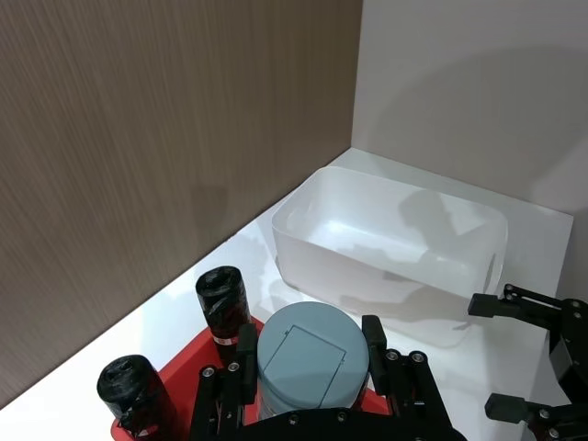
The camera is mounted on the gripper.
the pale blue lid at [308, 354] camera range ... 6 inches
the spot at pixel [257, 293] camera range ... 22 inches
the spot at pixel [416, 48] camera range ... 28 inches
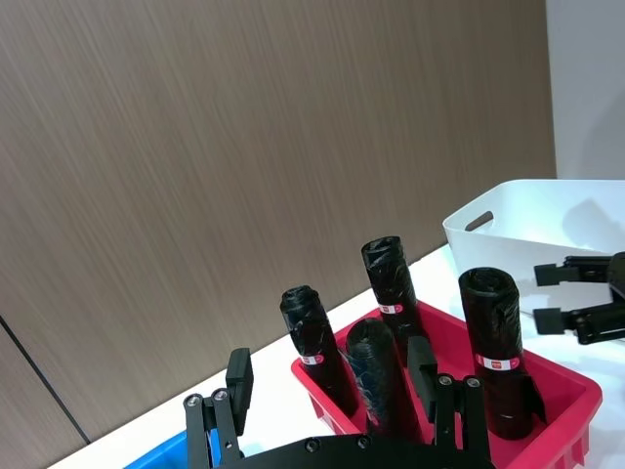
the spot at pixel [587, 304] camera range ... 17 inches
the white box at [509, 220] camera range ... 25 inches
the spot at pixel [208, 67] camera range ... 20 inches
